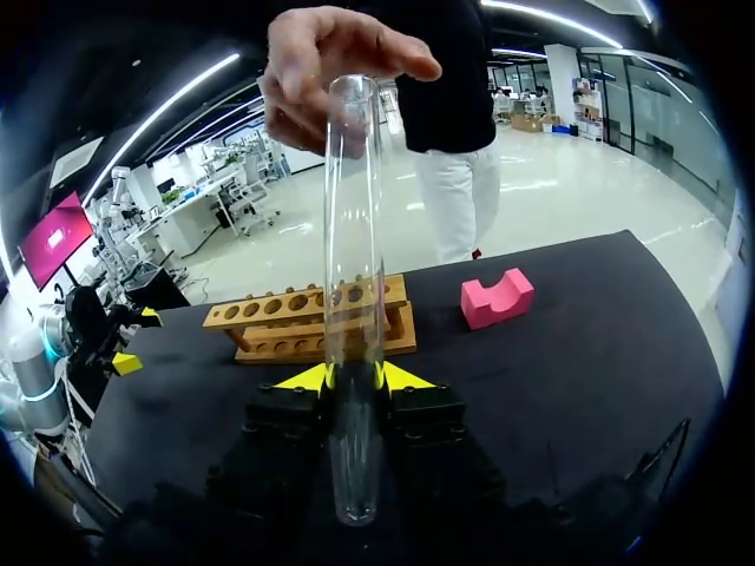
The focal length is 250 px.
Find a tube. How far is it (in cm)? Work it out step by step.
Location: (355, 277)
Endpoints: (325, 300), (383, 300)
Apparent span = 383 - 325 = 58 px
Physical span ≈ 2.1 cm
Distance = focal length * physical span / apparent span = 250 * 2.1 / 58 = 9.1 cm
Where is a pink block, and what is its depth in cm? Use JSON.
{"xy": [486, 307], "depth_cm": 23.5}
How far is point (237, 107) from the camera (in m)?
4.37
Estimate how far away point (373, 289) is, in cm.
8.7
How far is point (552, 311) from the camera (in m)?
0.24
